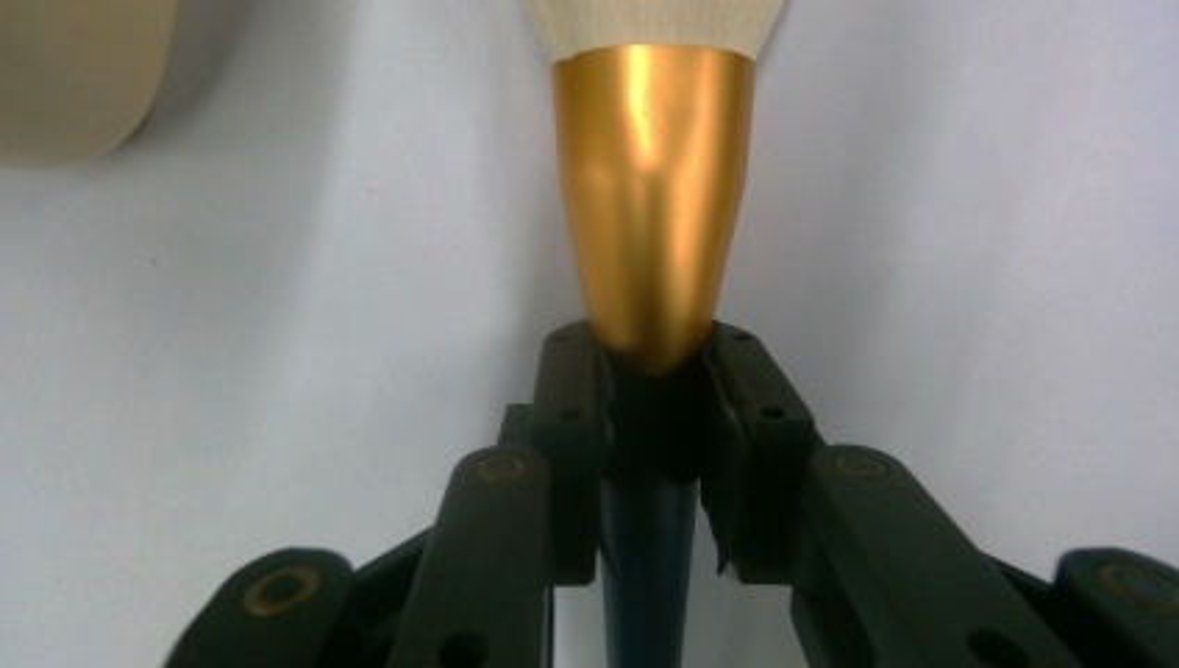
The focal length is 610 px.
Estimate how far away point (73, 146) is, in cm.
8.6
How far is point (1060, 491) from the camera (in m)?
0.12
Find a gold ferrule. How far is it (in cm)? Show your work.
Pixel: (652, 101)
Endpoints: (653, 45), (653, 374)
Size in the image = 374 − 45 = 329 px
Physical size ≈ 4.1 cm
Distance = focal length × physical size ÷ size in the image = 610 × 4.1 ÷ 329 = 7.6 cm
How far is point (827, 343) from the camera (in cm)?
11.0
